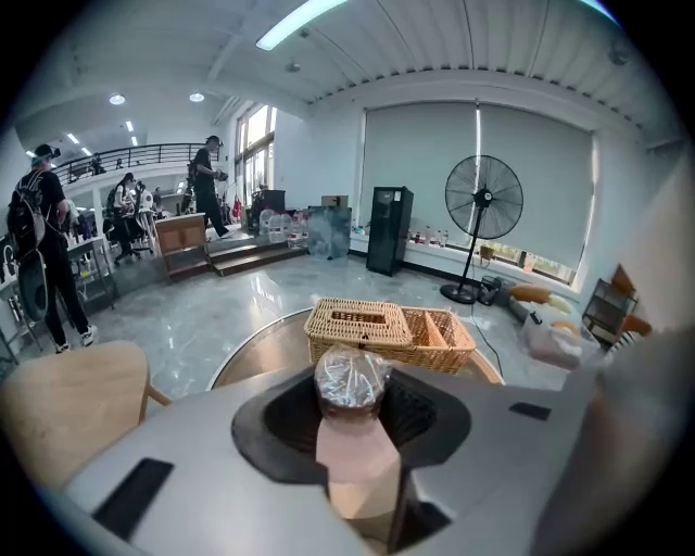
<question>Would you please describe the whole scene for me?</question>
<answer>This is a wide fisheye view of a bright, white-walled indoor space with a shiny grey floor and a raised walkway with a railing. In the foreground, a gripper holds something wrapped in clear plastic near a table with a woven basket on it. Several people are on the left side, and large covered windows are at the back.</answer>
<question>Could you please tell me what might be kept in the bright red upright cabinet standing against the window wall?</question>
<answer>The upright cabinet against the window wall is actually black, not red, and I can't tell what is inside it.</answer>
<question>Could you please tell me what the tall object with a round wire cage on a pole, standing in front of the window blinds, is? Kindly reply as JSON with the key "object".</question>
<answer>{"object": "pedestal fan"}</answer>
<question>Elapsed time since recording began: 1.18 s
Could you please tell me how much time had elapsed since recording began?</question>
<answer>1.18 s</answer>
<question>The rectangular woven wicker basket at (387, 330) or the spot at (457, 283): which one is nearer the camera? Reply in plain English.</question>
<answer>The rectangular woven wicker basket at (387, 330) is the nearer one.</answer>
